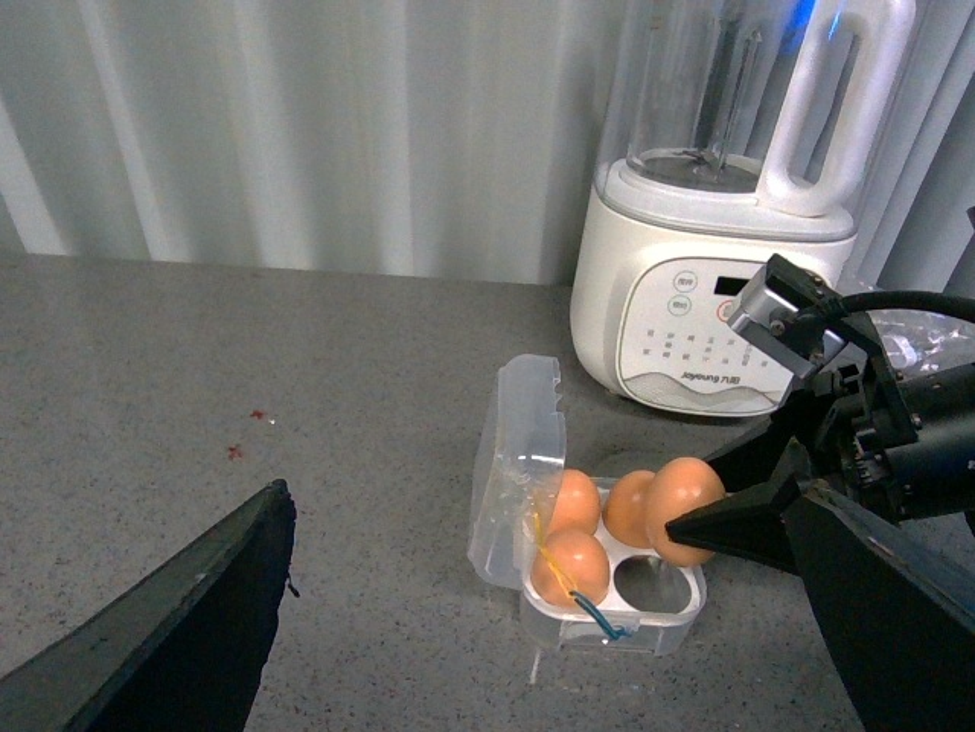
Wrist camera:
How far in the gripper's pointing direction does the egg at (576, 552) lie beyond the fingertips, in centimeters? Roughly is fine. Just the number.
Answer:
15
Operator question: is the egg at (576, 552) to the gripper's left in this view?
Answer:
No
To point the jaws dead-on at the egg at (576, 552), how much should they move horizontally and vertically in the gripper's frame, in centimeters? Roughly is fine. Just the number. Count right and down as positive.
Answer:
[4, 16]
